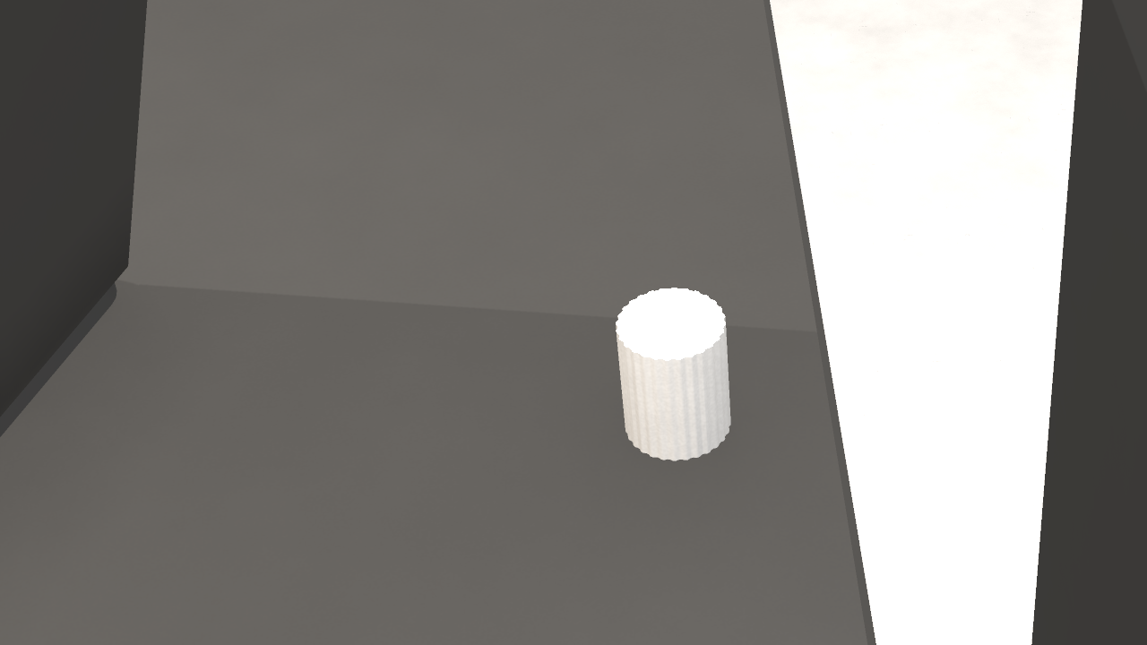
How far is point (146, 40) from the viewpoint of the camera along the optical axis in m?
0.650

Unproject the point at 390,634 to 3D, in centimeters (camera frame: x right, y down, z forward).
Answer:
(-3.9, 6.6, 46.9)

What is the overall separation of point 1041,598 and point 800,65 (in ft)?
3.199

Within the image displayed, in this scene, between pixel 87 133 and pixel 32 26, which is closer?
pixel 32 26

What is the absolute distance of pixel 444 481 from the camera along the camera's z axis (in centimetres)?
50.2

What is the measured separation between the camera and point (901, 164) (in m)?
2.002

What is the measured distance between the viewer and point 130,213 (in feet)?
1.782

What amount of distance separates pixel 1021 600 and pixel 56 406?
1.177 metres

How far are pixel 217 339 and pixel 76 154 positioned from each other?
0.230ft

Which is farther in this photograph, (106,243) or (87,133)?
(106,243)

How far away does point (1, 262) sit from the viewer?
0.481 meters

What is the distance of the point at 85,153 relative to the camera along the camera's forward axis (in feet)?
1.638

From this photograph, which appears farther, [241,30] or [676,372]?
[241,30]

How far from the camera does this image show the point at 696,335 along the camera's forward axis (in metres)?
0.486

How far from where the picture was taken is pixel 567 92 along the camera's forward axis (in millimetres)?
612

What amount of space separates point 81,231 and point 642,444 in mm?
140

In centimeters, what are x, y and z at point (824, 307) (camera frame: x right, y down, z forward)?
(21.0, -1.2, 186.4)

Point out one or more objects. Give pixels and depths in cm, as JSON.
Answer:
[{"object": "cap", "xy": [674, 374], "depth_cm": 48.4}]
